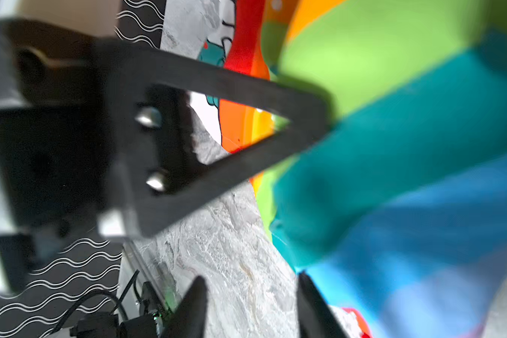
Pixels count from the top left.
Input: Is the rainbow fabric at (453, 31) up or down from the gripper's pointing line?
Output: up
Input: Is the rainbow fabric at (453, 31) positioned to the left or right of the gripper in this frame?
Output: right
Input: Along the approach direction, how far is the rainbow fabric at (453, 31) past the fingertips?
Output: 1.7cm
